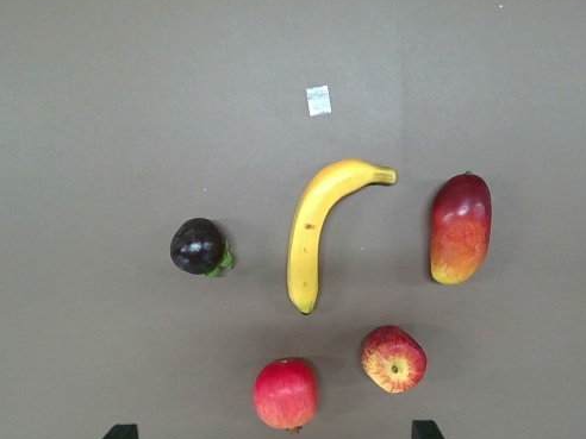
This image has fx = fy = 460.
Q1. Measured horizontally, which is nearer the right border of the photo: the dark eggplant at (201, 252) or the red apple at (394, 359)?
A1. The red apple

Q2. If the arm picks up objects in order from the right of the image to the left, which does it grab first, the banana or the dark eggplant?
A2. The banana

Q3. If a scanner read this picture from top to bottom, which of the red apple or the dark eggplant would get scanned last?
A3. The red apple

Q4. If this picture were rotated 90 degrees clockwise, which of the dark eggplant or the banana would be further left?
A4. The dark eggplant

